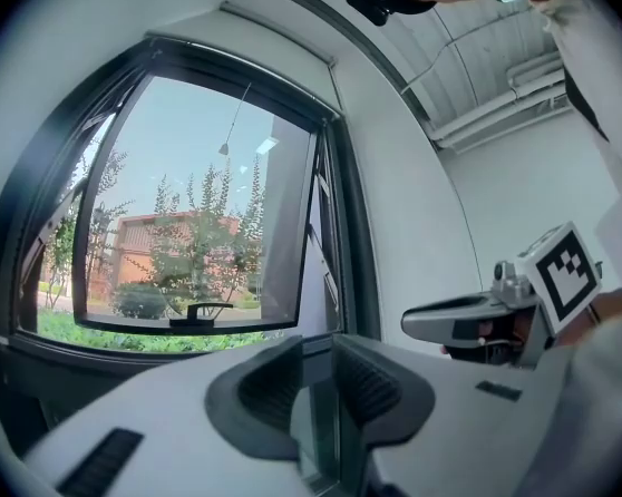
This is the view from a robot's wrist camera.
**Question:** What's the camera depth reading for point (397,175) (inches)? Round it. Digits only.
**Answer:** 16

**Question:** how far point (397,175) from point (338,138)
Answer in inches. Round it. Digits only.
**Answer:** 11

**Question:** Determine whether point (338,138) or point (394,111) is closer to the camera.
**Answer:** point (394,111)

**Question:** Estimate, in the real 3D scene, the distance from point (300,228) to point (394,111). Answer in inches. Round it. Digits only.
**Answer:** 19

